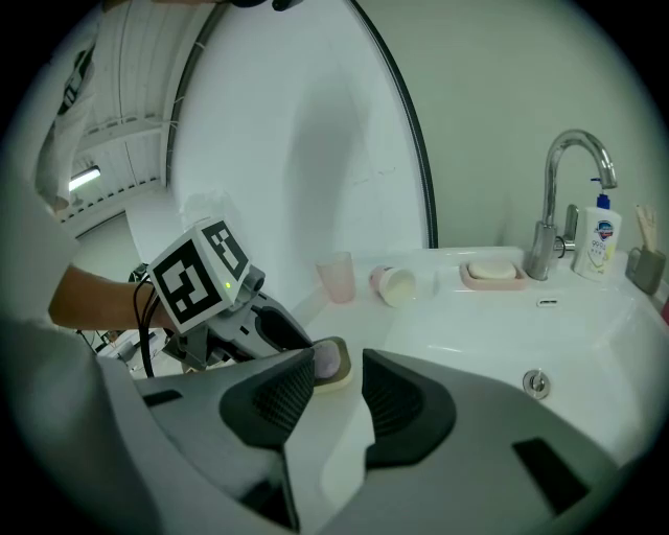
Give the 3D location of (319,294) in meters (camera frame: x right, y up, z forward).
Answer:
(-0.040, -0.060, 0.387)

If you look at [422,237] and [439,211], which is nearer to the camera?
[422,237]

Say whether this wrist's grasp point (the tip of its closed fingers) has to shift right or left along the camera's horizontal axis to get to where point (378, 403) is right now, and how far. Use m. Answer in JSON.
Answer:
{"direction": "right", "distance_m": 0.031}

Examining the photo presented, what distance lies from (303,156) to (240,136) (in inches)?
14.32

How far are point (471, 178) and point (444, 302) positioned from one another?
1.201ft

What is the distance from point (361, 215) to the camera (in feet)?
1.358

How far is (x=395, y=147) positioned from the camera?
11.33 inches

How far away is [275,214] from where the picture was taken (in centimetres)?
60.8

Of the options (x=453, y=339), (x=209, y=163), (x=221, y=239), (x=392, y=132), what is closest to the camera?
(x=221, y=239)

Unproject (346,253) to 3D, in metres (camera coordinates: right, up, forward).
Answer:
(0.024, 0.036, 0.342)

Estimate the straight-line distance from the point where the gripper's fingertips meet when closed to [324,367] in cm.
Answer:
9.3

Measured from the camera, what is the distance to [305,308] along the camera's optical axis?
0.350 metres

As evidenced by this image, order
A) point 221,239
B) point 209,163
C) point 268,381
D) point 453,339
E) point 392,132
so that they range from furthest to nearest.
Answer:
1. point 209,163
2. point 392,132
3. point 453,339
4. point 221,239
5. point 268,381

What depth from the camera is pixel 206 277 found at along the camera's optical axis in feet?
0.323

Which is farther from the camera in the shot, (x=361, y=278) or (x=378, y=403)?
(x=361, y=278)

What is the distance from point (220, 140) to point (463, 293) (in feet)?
3.281

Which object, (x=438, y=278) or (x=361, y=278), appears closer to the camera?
(x=438, y=278)

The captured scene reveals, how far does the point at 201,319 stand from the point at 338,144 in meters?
0.460

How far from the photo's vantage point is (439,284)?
0.937 ft

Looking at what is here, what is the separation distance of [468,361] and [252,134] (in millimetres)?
905

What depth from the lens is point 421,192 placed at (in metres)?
0.365

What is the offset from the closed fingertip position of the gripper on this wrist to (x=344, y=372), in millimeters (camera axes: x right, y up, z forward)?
(17, -67, 59)

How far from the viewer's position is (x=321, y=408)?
155 millimetres

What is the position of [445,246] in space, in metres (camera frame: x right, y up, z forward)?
(0.347, 0.075, 0.436)

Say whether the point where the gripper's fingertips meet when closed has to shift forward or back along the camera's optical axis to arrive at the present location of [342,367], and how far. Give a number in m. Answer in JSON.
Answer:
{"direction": "forward", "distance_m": 0.066}

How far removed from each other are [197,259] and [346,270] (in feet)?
0.814

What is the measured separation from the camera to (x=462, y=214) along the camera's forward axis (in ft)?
1.234
